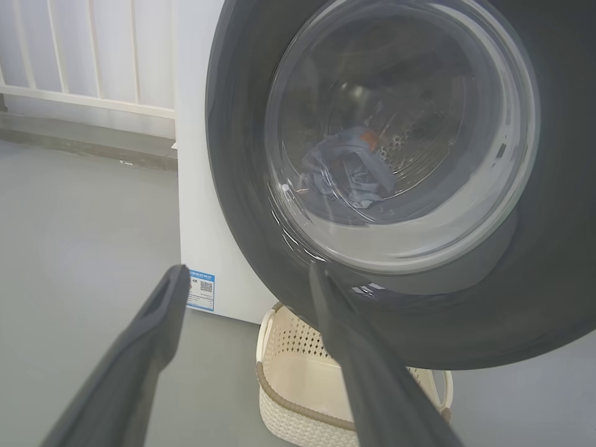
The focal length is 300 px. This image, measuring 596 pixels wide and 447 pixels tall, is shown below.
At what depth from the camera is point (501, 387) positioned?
68.8cm

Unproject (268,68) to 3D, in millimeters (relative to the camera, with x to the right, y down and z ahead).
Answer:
(-41, -218, 431)

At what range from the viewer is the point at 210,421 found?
49.0cm

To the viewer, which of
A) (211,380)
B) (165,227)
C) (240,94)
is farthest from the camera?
(165,227)

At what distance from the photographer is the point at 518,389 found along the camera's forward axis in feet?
2.270

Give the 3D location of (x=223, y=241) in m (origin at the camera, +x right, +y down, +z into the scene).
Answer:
(-0.141, 0.035, 0.574)

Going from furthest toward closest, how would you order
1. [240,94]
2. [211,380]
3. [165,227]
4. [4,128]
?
[4,128] > [165,227] > [211,380] > [240,94]

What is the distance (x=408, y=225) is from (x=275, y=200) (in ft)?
0.752

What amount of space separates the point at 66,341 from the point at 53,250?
0.356 metres

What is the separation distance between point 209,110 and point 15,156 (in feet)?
4.686

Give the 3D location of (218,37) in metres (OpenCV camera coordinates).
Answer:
(-0.100, -0.236, 0.380)

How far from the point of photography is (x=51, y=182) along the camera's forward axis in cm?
108.9

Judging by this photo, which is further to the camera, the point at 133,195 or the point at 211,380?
the point at 133,195

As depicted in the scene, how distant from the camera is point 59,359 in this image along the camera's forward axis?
0.519m

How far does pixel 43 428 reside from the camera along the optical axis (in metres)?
0.402

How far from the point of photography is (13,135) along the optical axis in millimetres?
1298

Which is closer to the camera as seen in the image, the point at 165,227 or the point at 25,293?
the point at 25,293

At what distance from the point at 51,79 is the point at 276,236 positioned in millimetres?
1519

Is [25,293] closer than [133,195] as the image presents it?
Yes

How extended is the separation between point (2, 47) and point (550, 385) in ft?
7.579

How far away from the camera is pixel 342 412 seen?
21.91 inches

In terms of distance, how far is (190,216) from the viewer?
55.6 cm

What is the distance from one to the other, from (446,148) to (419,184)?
0.068 meters
